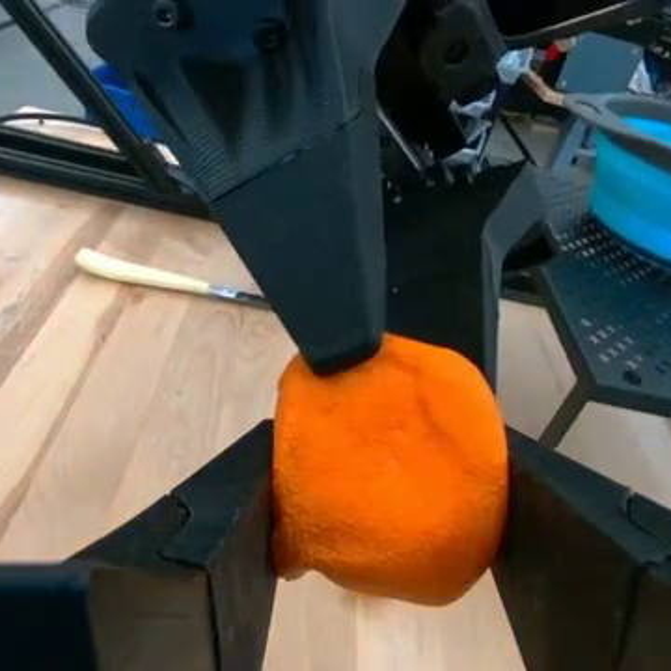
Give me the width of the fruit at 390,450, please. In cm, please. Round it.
That'd be about 3 cm.
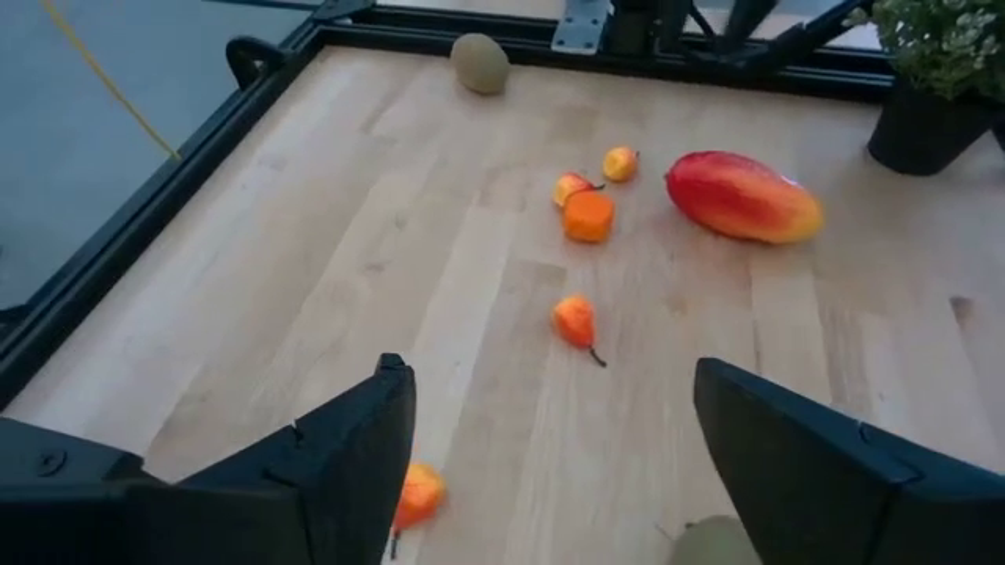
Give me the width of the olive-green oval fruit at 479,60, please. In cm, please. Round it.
That'd be about 6 cm.
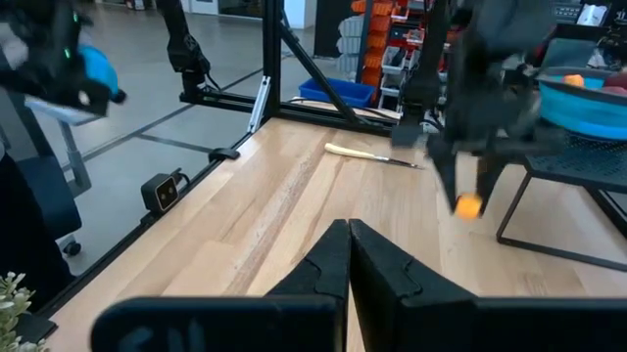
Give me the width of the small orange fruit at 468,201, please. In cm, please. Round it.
That'd be about 3 cm.
